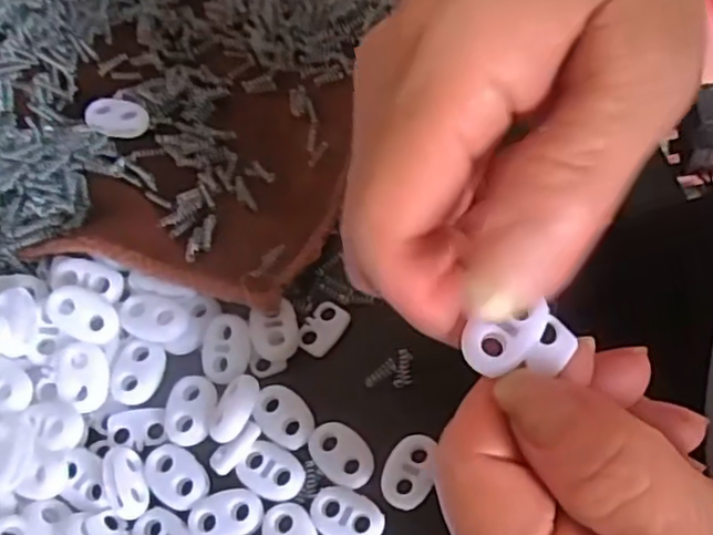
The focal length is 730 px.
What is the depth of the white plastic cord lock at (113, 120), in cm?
26.9
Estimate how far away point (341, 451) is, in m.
0.22
